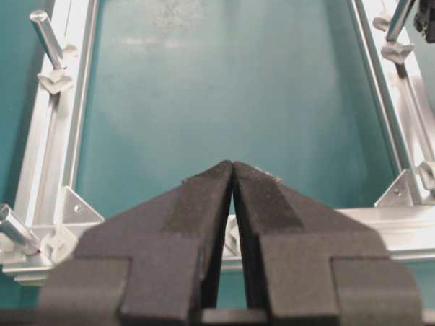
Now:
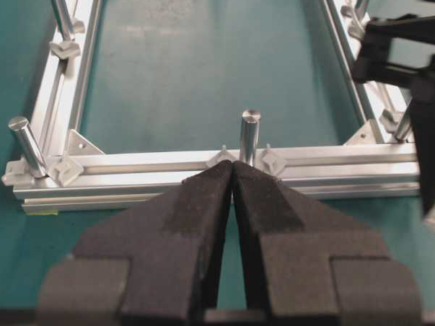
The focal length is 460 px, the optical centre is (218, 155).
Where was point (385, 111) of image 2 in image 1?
[425, 164]
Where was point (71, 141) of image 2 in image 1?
[66, 202]
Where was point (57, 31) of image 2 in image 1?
[46, 58]
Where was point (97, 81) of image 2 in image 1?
[94, 113]
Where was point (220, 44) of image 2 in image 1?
[233, 61]
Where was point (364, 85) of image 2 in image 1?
[399, 124]
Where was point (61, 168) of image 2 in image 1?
[54, 244]
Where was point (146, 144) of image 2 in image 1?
[150, 195]
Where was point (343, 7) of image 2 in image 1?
[375, 19]
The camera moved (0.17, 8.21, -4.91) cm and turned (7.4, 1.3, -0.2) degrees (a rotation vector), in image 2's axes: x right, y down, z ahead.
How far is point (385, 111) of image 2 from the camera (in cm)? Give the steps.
In image 1: (425, 164)
Lens distortion: small
Corrected for the turn = (425, 164) rotated by (-7.4, -1.3, 0.2) degrees = (415, 224)
Shift in y = 224 − 111 = 113 px
Pixels from centre = 224 − 155 = 69 px
Depth = (focal length × move down − pixels from centre × move ahead) / shift = (460 × 8.21 − 69 × (-4.91)) / 113 = (3776.6 − (-338.79)) / 113 = 4115.39 / 113 = 36.4 cm
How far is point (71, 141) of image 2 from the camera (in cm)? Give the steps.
In image 1: (66, 202)
Lens distortion: small
Corrected for the turn = (66, 202) rotated by (-7.4, -1.3, 0.2) degrees = (51, 263)
Shift in y = 263 − 141 = 122 px
Pixels from centre = 263 − 155 = 108 px
Depth = (focal length × move down − pixels from centre × move ahead) / shift = (460 × 8.21 − 108 × (-4.91)) / 122 = (3776.6 − (-530.28)) / 122 = 4306.88 / 122 = 35.3 cm
